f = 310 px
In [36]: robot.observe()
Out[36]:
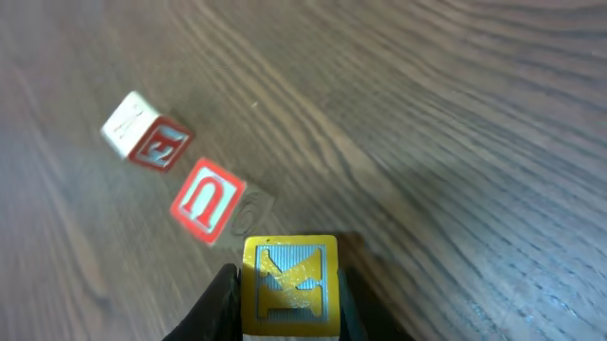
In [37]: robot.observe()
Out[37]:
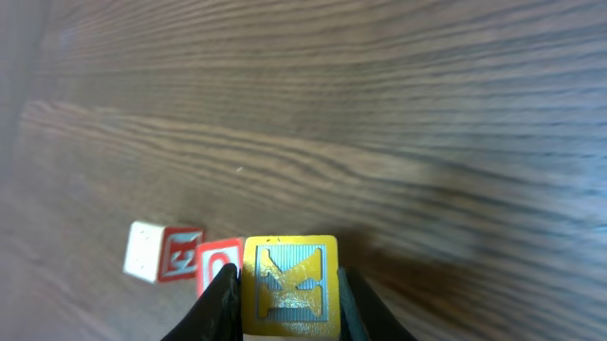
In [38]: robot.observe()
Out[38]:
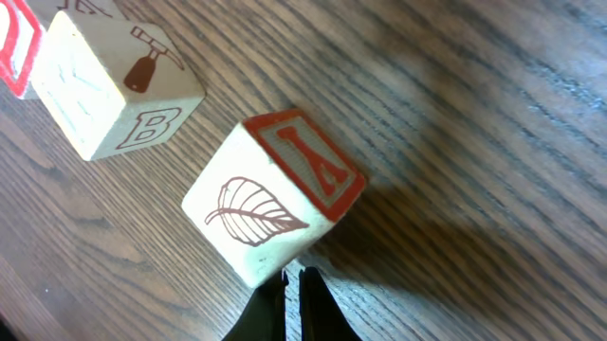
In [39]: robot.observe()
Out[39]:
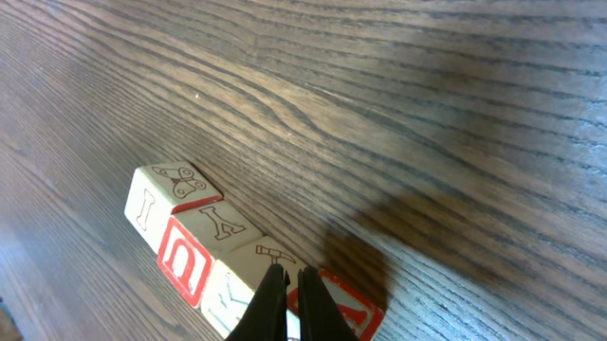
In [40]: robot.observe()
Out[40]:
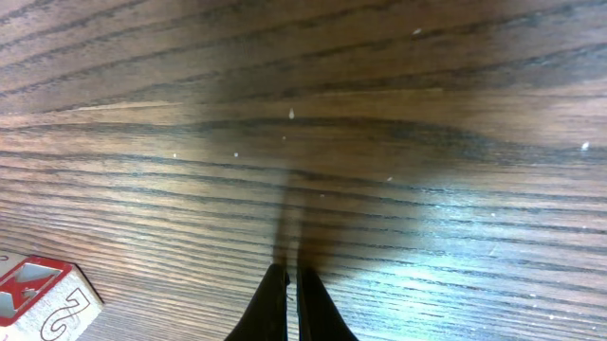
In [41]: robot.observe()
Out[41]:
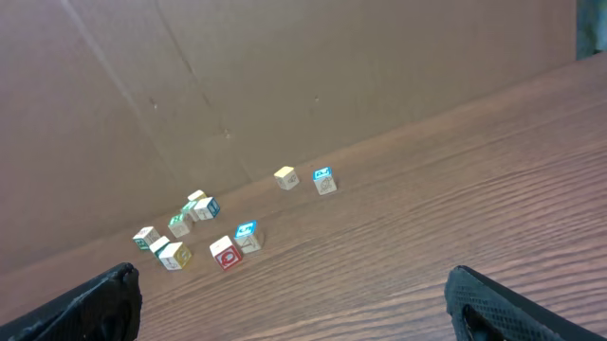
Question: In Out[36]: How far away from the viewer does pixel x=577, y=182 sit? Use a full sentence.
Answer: The depth of pixel x=577, y=182 is 0.112 metres.

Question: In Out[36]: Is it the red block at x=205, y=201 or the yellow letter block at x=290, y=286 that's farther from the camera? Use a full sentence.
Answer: Measured from the camera, the farther of the red block at x=205, y=201 and the yellow letter block at x=290, y=286 is the red block.

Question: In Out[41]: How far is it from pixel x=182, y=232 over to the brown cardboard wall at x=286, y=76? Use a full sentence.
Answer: The direct distance between pixel x=182, y=232 and the brown cardboard wall at x=286, y=76 works out to 0.342 metres.

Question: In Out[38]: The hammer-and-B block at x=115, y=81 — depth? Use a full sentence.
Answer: The hammer-and-B block at x=115, y=81 sits 0.075 metres from the camera.

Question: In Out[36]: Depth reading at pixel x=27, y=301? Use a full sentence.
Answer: Relative to the camera, pixel x=27, y=301 sits at a depth of 0.201 metres.

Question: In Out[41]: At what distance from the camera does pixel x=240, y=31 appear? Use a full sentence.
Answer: As far as I can tell, pixel x=240, y=31 is 0.526 metres from the camera.

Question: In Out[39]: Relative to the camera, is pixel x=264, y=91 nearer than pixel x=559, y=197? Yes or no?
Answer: No.

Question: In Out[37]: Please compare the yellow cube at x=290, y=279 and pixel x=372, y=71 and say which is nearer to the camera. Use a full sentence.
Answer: Looking at the yellow cube at x=290, y=279 and pixel x=372, y=71, what sits nearer the lens is the yellow cube at x=290, y=279.

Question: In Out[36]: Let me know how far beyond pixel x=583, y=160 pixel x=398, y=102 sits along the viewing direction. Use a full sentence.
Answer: The distance from the camera to pixel x=398, y=102 exceeds that to pixel x=583, y=160 by 0.032 metres.

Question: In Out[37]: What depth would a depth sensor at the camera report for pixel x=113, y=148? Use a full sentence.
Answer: The estimated depth of pixel x=113, y=148 from the camera is 0.266 metres.

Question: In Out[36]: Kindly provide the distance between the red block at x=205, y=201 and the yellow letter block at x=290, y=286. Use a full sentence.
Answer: The red block at x=205, y=201 and the yellow letter block at x=290, y=286 sit about 0.060 metres from each other.

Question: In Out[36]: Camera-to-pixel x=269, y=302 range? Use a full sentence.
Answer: Pixel x=269, y=302 has a depth from the camera of 0.088 metres.

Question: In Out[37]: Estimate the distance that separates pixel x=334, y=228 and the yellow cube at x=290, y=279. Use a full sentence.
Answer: In the real scene, pixel x=334, y=228 and the yellow cube at x=290, y=279 are separated by 0.055 metres, point to point.

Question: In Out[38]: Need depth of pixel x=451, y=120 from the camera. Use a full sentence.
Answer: From the lens, pixel x=451, y=120 is about 0.073 metres away.

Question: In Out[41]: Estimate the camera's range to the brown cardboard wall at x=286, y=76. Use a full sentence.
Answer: Looking through the camera, the brown cardboard wall at x=286, y=76 is about 0.560 metres away.

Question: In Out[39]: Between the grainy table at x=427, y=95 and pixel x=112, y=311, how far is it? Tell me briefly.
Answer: Straight-line distance, pixel x=112, y=311 to the grainy table at x=427, y=95: 0.275 metres.

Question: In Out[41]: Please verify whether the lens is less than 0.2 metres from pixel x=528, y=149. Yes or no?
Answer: No.

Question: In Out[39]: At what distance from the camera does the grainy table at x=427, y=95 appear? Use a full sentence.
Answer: The z-distance from the camera to the grainy table at x=427, y=95 is 0.096 metres.

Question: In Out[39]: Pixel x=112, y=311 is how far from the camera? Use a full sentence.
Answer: From where the picture was taken, pixel x=112, y=311 is about 0.242 metres away.

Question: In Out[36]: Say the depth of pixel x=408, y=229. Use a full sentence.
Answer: Relative to the camera, pixel x=408, y=229 sits at a depth of 0.129 metres.

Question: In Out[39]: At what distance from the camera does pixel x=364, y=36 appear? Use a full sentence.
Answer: As far as I can tell, pixel x=364, y=36 is 0.105 metres from the camera.

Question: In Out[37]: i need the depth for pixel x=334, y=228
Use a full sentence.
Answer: The distance from the camera to pixel x=334, y=228 is 0.141 metres.

